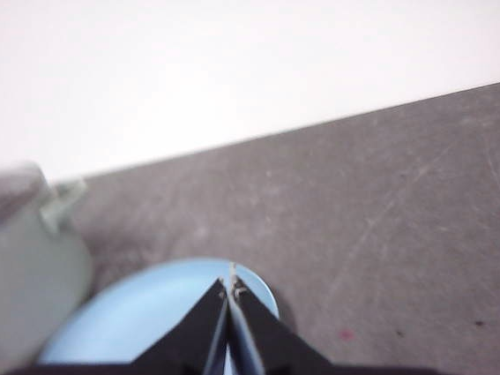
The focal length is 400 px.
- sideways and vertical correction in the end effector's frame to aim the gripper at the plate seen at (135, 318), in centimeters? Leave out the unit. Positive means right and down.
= (-8.8, 16.0)
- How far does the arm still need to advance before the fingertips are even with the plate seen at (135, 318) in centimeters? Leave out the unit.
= 19.9
